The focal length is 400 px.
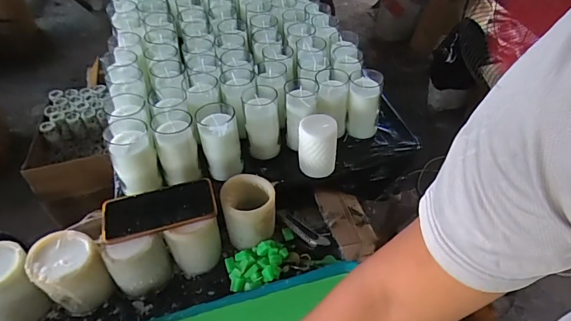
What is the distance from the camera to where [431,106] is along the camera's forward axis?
2.051 meters

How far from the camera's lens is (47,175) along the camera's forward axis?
4.193ft

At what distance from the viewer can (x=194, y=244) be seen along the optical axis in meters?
0.616

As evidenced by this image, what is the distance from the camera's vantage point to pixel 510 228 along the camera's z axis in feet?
0.808

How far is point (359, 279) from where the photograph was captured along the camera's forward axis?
0.400m

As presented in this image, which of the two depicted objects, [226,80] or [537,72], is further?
[226,80]

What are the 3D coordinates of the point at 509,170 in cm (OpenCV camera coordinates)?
(13.4, 0.6, 22.6)

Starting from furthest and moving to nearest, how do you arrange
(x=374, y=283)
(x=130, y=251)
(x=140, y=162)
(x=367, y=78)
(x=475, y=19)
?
(x=475, y=19), (x=367, y=78), (x=140, y=162), (x=130, y=251), (x=374, y=283)

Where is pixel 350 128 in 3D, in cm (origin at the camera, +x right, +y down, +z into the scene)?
(13.9, -6.7, 82.0)

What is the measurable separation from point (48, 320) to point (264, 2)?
2.615 ft

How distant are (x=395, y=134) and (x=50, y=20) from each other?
7.634 ft

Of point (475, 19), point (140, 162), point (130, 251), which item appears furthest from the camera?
point (475, 19)

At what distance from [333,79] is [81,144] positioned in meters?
1.019

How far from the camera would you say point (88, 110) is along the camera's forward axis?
56.17 inches

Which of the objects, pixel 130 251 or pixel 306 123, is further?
pixel 306 123

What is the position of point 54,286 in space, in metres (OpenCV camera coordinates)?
(-0.306, 0.168, 0.563)

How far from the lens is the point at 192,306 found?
2.025ft

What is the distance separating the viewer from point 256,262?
26.34 inches

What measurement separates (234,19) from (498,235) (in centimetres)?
81.7

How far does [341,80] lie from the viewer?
78.7 cm

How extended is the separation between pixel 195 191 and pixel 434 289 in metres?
0.416

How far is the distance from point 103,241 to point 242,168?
267mm

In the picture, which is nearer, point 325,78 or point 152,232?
point 152,232
